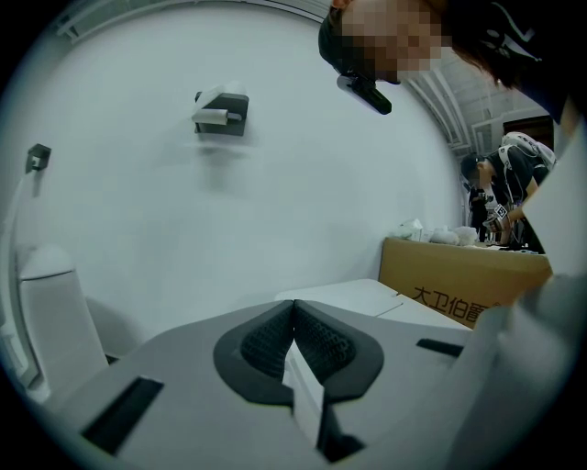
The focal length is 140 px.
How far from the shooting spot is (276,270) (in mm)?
505

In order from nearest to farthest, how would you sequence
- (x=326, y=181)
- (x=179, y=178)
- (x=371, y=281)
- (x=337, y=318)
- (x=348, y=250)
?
1. (x=337, y=318)
2. (x=179, y=178)
3. (x=371, y=281)
4. (x=326, y=181)
5. (x=348, y=250)

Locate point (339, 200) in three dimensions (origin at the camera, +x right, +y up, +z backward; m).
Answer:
(0.194, 0.144, -0.576)

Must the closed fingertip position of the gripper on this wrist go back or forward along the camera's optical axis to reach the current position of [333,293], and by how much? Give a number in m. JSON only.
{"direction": "forward", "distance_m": 0.297}

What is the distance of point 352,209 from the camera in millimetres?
606

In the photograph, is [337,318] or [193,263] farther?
[193,263]

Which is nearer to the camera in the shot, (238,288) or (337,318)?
(337,318)

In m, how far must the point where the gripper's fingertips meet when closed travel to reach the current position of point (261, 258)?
0.395

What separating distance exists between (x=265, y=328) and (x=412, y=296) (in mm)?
760

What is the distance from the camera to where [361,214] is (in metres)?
0.627

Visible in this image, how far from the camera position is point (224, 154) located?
1.330 feet

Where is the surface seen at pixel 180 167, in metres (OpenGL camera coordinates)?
(-0.382, 0.221, -0.357)

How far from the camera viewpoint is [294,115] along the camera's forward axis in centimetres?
47.1

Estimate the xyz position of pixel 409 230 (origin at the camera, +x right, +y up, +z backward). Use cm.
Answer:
(61.5, 1.5, -62.0)

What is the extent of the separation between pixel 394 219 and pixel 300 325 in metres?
0.890

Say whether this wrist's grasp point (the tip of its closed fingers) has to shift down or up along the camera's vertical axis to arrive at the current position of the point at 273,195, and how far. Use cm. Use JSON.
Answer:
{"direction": "up", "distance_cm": 18.8}

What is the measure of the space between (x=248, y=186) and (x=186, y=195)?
0.209m

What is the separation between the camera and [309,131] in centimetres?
49.9

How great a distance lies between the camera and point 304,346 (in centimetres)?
8.8

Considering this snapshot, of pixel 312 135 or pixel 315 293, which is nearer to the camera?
pixel 315 293

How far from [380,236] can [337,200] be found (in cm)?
35.0

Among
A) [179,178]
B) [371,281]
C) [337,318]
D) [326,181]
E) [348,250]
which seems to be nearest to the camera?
[337,318]

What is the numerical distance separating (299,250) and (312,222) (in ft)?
0.391

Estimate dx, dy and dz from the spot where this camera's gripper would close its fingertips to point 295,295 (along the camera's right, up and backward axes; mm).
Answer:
(-5, -132, -286)

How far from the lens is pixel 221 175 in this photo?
41.1 centimetres

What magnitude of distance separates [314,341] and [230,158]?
1.723 feet

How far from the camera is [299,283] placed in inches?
21.39
